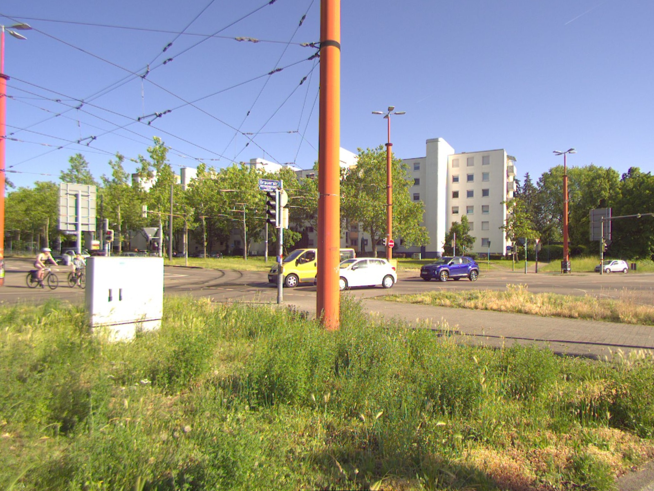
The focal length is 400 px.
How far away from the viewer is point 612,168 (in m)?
72.7

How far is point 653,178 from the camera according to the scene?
54.4 metres

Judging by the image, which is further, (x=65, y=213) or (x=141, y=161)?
(x=141, y=161)

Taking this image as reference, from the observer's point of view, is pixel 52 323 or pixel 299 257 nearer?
pixel 52 323

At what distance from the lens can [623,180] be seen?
60.0 metres

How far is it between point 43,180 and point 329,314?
75.3 meters

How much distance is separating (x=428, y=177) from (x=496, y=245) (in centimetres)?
1632

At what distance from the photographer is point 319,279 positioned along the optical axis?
760cm

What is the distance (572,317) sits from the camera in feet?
30.7

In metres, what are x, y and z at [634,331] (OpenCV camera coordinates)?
(6.09, 1.63, 7.61)

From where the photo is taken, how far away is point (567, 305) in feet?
33.7

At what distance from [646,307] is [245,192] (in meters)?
50.1

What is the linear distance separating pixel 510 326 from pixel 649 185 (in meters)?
63.4

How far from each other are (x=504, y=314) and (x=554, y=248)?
64.2 m

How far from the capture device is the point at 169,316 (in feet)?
30.1

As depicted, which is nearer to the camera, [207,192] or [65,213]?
[65,213]

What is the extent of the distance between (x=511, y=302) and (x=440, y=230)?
6113 cm

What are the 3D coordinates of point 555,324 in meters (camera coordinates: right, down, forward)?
(4.92, 1.62, 8.37)

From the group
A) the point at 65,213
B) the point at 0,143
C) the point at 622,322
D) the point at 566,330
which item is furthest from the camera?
the point at 65,213

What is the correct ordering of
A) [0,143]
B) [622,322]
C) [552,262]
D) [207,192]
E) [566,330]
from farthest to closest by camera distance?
[207,192], [552,262], [0,143], [622,322], [566,330]

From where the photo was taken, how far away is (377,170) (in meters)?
57.3

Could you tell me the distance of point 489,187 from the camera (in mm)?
68745

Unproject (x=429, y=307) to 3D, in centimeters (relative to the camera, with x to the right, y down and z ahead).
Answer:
(283, 164, 1090)
